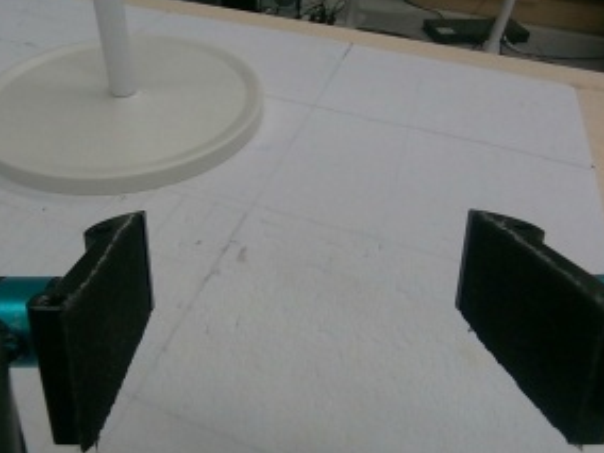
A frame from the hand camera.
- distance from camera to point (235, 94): 34 centimeters.
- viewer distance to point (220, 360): 20 centimeters.
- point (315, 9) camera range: 225 centimeters.
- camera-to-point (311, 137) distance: 33 centimeters.
